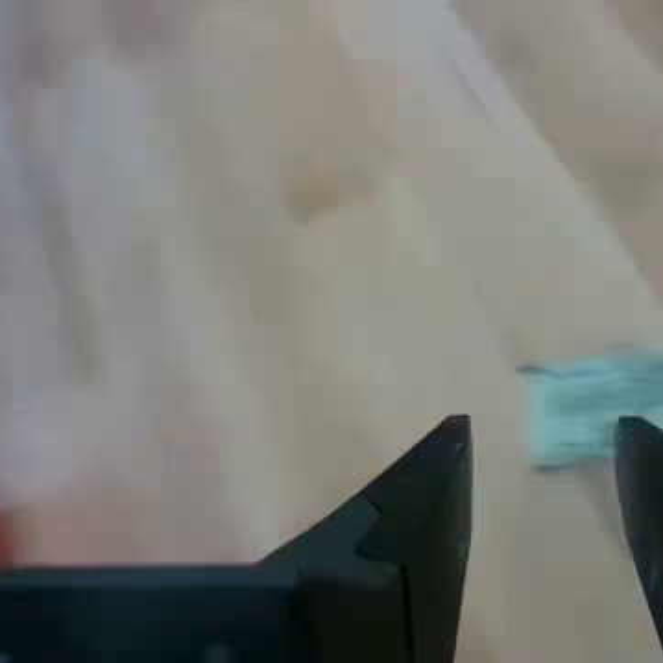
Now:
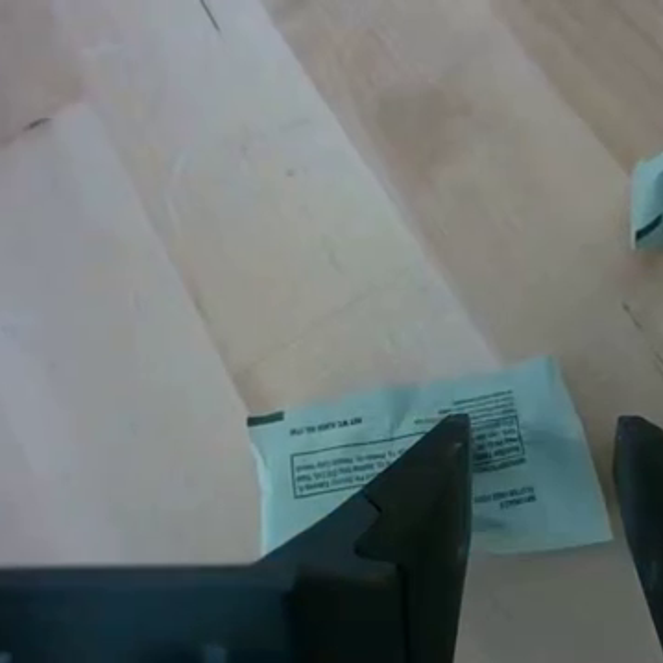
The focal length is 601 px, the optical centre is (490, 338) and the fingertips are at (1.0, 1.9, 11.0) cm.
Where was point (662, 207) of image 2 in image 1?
out of view
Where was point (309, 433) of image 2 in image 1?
[558, 380]
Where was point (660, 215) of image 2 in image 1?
out of view
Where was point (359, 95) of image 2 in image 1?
[582, 158]
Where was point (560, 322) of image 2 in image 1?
out of view
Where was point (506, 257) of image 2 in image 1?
out of view
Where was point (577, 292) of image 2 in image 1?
out of view
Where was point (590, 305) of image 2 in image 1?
out of view
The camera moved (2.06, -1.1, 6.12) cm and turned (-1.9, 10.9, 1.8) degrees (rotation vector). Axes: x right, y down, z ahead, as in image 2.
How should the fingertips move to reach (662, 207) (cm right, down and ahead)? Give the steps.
In image 1: out of view, so can't triangulate
Estimated depth ≈ 10.9 cm
Right of the camera = (x − centre x) × depth ÷ focal length = (662 − 490) × 10.9 ÷ 601 = 3.1 cm
Down from the camera = (y − centre y) × depth ÷ focal length = (207 − 338) × 10.9 ÷ 601 = -2.4 cm
From the fingertips = (right, down, depth) − fingertips = (3.1, -2.4, 10.9) − (1.0, 1.9, 11.0) = (2.1, -4.3, -0.1) cm
Would closing now pinch that exact spot? no
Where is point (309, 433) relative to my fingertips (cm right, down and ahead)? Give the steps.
In image 1: (558, 380)
Lens distortion: small
Without the rotation = (558, 380) rotated by (1.9, -10.9, -1.8) degrees = (444, 359)
Parallax in x = 444 − 309 = 135 px
Pixels from centre = 444 − 490 = -46 px
Depth = (focal length × move right − pixels from centre × move ahead) ÷ parallax = (601 × 2.06 − (-46) × 6.12) ÷ 135 = (1238.06 − (-281.52)) ÷ 135 = 1519.58 ÷ 135 = 11.3 cm
Right of the camera = (x − centre x) × depth ÷ focal length = (309 − 490) × 11.3 ÷ 601 = -3.4 cm
Down from the camera = (y − centre y) × depth ÷ focal length = (433 − 338) × 11.3 ÷ 601 = 1.8 cm
From the fingertips = (right, down, depth) − fingertips = (-3.4, 1.8, 11.3) − (1.0, 1.9, 11.0) = (-4.4, -0.1, 0.3) cm
Would closing now pinch that exact spot? maybe
